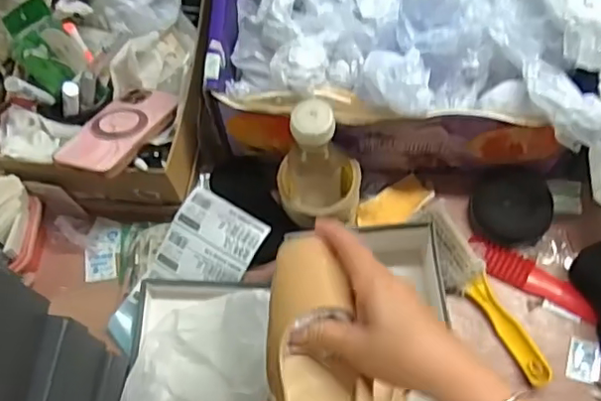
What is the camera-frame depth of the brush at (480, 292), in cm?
64.0
